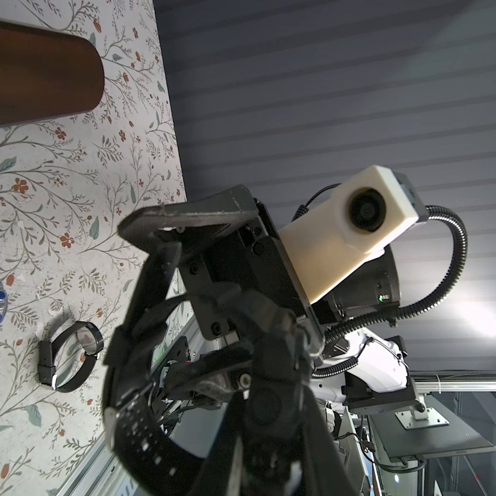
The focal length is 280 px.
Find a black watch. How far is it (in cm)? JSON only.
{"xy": [90, 338], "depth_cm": 33.6}
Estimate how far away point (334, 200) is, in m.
0.144
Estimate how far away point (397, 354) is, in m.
0.422
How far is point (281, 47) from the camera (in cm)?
65.3
